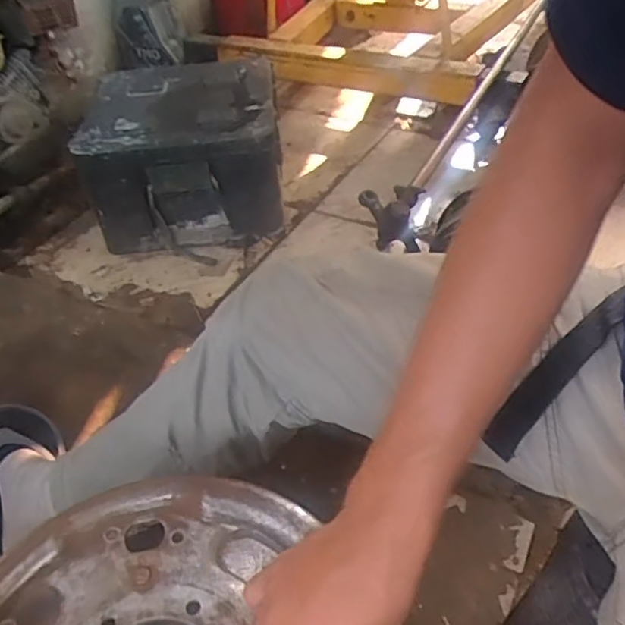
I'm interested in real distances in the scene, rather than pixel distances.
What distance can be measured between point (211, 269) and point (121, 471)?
1.932 ft

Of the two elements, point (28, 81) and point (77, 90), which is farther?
point (77, 90)

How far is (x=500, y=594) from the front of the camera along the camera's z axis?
65.4cm

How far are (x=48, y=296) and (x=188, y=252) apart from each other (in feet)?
0.864

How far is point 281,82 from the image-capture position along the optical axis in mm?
1586

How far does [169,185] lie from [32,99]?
0.326m

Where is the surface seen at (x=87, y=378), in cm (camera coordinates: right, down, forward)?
(-34.0, 10.0, 90.5)

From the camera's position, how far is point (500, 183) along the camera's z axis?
306 millimetres

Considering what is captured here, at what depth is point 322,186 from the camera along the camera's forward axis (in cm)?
134.0

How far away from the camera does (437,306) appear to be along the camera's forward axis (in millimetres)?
324

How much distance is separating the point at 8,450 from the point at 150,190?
1.737ft

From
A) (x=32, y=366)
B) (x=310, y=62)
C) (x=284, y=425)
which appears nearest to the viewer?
(x=284, y=425)

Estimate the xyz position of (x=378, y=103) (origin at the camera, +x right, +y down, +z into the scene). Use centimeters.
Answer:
(17.2, -54.8, 156.8)

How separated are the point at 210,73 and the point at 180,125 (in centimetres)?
24.5

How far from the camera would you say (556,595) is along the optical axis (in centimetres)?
39.4

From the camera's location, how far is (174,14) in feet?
4.540

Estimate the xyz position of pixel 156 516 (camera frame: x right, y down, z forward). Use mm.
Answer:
(-119, 156, 458)

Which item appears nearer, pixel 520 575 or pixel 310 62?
pixel 520 575

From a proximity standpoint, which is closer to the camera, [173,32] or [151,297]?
[151,297]

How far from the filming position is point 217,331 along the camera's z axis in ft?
1.869

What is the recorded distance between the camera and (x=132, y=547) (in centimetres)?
43.9

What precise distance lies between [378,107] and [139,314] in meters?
0.903

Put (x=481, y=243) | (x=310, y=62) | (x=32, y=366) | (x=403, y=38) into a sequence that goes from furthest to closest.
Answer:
(x=403, y=38)
(x=310, y=62)
(x=32, y=366)
(x=481, y=243)
